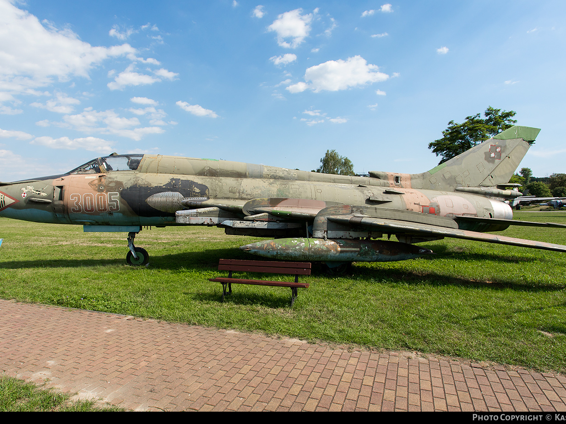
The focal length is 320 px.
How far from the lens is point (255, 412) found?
2.98 m

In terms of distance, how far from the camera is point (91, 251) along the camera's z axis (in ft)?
41.5

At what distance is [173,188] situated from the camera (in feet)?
31.7

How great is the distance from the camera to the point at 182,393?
10.8 ft

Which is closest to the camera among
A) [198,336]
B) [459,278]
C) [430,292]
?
[198,336]

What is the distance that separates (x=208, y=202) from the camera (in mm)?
9445

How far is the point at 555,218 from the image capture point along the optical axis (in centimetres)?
2818

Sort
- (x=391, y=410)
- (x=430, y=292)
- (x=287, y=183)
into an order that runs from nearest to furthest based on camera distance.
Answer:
(x=391, y=410)
(x=430, y=292)
(x=287, y=183)

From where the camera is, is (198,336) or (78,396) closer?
(78,396)

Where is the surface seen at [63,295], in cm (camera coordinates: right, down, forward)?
(-457, 174, 652)

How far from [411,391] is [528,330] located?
2.83m

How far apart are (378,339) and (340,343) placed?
554 millimetres

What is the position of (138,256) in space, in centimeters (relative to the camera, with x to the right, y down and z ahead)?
(-455, 140, 994)

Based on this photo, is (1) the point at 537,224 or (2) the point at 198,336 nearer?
(2) the point at 198,336

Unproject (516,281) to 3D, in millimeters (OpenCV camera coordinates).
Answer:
(5594, 1687, 7961)

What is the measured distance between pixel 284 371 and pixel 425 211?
28.2ft

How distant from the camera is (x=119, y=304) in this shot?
6.03 metres

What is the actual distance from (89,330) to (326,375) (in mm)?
3722

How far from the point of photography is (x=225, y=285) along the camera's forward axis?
641 cm

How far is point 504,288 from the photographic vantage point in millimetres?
7485

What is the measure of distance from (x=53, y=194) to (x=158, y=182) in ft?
9.61

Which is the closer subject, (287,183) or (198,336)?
(198,336)

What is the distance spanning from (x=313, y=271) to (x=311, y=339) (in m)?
4.69
